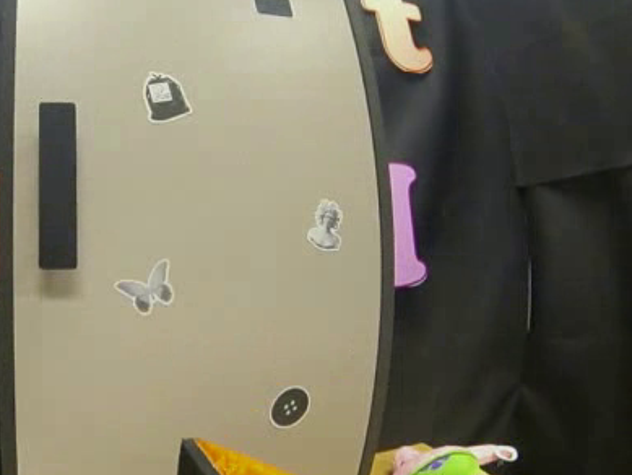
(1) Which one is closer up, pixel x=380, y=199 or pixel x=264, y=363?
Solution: pixel x=264, y=363
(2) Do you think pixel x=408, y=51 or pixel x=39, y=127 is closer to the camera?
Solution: pixel x=39, y=127
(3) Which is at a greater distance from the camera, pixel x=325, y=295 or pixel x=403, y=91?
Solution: pixel x=403, y=91
